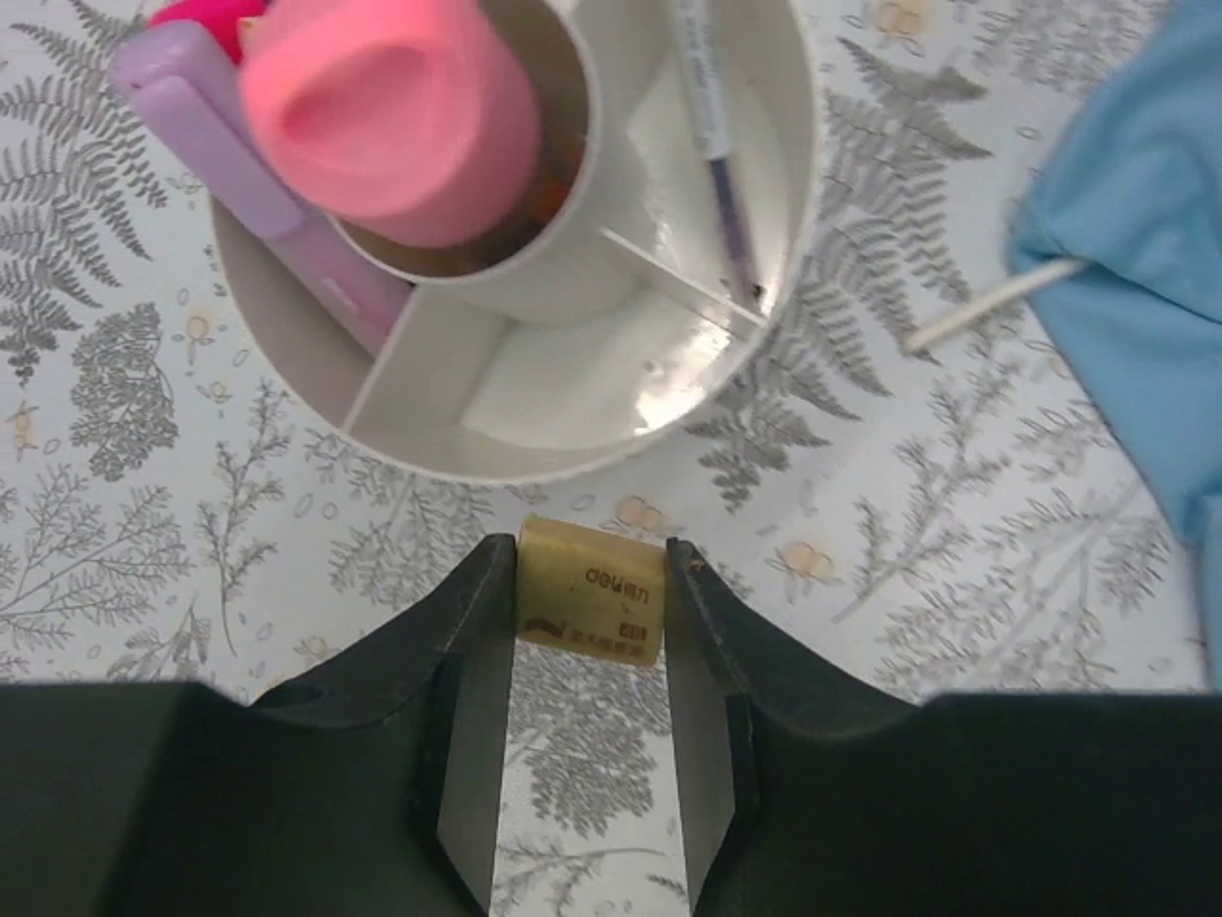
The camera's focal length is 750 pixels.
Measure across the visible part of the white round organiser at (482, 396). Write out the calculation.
True size ≈ 13.7 cm
Edges: (302, 399), (816, 102)
Size in the image = √((816 − 302)² + (399 − 102)²) = 594 px
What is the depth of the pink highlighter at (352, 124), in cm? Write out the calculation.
True size ≈ 4.7 cm
Edges: (251, 124), (539, 124)
Size in the image = 539 − 251 = 288 px
Distance from the camera = focal length × true size / size in the image = 750 × 4.7 / 288 = 12.2 cm
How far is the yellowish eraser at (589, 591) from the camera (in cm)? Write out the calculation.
True size ≈ 2.4 cm
Edges: (577, 653), (602, 531)
Size in the image = √((602 − 577)² + (653 − 531)²) = 125 px
Distance from the camera = focal length × true size / size in the image = 750 × 2.4 / 125 = 14.4 cm
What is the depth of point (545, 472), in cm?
17.5
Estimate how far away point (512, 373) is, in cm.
24.5
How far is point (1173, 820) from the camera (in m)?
0.030
